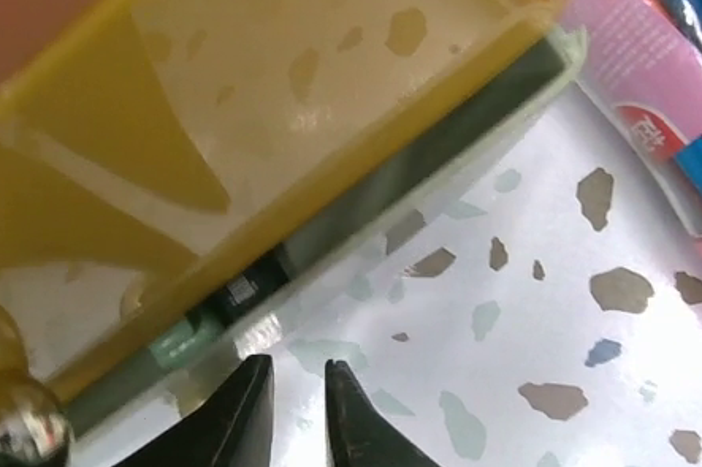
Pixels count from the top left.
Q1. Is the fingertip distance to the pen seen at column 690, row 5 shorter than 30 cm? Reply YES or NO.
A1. YES

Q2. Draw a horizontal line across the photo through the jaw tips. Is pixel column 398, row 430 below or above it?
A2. below

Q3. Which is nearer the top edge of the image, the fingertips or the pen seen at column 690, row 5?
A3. the pen seen at column 690, row 5

